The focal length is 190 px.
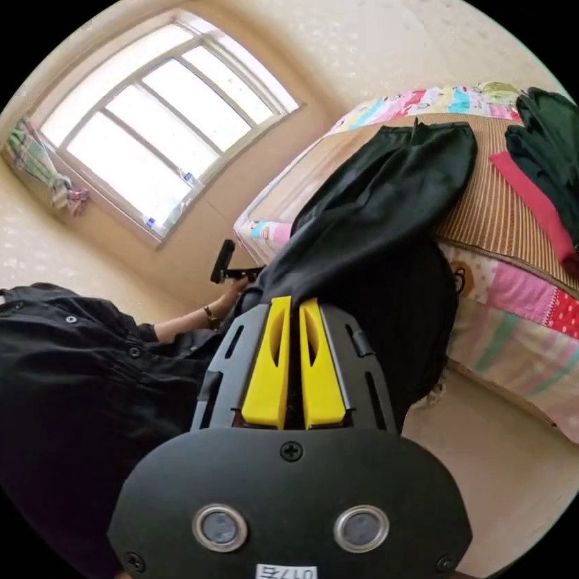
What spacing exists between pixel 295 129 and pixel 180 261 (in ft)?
5.099

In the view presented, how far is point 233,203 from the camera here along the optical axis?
1.461 metres

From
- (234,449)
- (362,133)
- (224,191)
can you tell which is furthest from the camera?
(224,191)

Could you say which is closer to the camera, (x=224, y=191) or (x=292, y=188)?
(x=292, y=188)

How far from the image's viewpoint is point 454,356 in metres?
0.372

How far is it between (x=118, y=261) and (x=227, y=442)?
172.4 centimetres

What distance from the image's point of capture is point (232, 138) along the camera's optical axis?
141.3 cm

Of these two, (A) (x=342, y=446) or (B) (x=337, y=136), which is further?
(B) (x=337, y=136)

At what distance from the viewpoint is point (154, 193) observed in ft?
4.095

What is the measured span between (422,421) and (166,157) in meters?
2.297

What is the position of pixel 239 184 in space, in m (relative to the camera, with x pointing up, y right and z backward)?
(0.859, -0.409, -1.428)

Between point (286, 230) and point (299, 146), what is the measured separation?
1428 mm

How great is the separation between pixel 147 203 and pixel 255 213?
1.067 meters

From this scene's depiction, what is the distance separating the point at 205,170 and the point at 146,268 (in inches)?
36.49

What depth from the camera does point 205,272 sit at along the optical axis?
61.55 inches

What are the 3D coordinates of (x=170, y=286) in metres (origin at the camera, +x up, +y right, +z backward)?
(0.042, -0.997, -1.448)

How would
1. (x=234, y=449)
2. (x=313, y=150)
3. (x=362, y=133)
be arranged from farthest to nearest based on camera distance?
(x=313, y=150) > (x=362, y=133) > (x=234, y=449)

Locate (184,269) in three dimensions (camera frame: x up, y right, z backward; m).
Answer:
(0.175, -0.867, -1.462)

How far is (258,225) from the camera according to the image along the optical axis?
0.832 meters

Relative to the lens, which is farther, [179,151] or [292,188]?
[179,151]

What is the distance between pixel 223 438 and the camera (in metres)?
0.044

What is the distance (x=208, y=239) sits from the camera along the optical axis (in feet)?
4.822

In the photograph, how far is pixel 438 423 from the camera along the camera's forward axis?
47.5 centimetres
